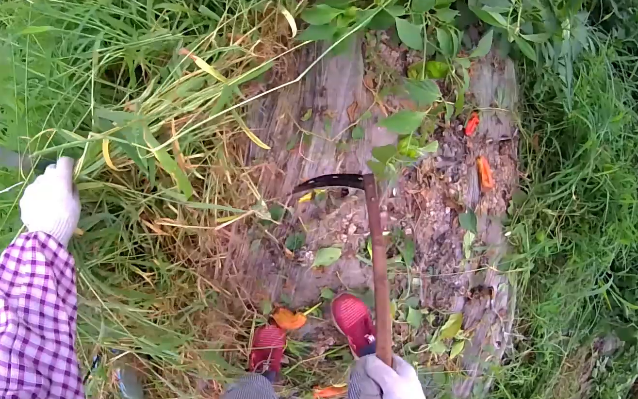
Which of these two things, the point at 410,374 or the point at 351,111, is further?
the point at 351,111

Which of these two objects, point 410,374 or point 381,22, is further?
point 381,22

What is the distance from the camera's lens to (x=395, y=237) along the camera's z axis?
812mm

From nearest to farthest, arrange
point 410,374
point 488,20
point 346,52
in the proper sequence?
point 410,374 < point 488,20 < point 346,52

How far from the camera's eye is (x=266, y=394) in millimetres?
627

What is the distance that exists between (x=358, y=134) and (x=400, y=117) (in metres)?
0.402

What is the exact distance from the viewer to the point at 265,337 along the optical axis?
2.504 feet

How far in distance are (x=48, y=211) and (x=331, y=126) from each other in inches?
25.73

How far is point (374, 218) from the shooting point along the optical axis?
532 millimetres

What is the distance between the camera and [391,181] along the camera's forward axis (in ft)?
2.672

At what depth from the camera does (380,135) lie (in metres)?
0.794

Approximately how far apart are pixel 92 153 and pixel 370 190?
47.6 centimetres

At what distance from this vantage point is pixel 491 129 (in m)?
0.856

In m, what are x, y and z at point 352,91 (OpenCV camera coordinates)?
(0.097, -0.293, 0.776)

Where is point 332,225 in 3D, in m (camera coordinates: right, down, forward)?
(0.037, 0.067, 0.788)

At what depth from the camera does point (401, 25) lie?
33.6cm

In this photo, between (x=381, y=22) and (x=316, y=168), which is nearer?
(x=381, y=22)

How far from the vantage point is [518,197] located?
2.841ft

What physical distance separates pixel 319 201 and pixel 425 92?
18.09 inches

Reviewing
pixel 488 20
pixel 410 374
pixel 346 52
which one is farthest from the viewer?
pixel 346 52

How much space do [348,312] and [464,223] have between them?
0.434 m

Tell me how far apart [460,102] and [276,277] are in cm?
76.0

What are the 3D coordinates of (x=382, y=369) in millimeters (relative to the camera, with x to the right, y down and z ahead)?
(87, 212, 328)
